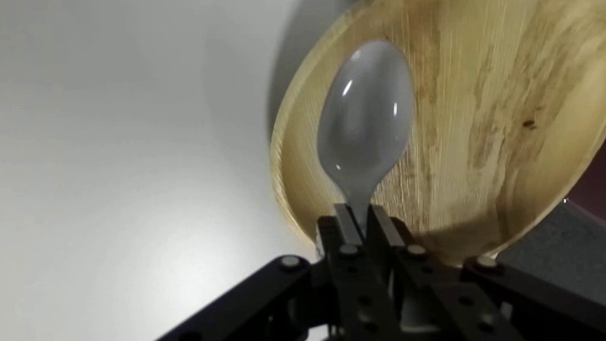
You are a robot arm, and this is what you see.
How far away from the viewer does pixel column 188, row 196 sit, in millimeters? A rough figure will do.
288 mm
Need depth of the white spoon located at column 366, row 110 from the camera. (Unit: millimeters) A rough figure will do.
168 mm
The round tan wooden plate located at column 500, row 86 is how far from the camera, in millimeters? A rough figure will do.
302 mm
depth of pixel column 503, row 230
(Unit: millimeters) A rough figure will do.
358 mm
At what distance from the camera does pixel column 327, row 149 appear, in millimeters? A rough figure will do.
170 mm
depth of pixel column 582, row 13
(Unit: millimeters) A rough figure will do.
278 mm
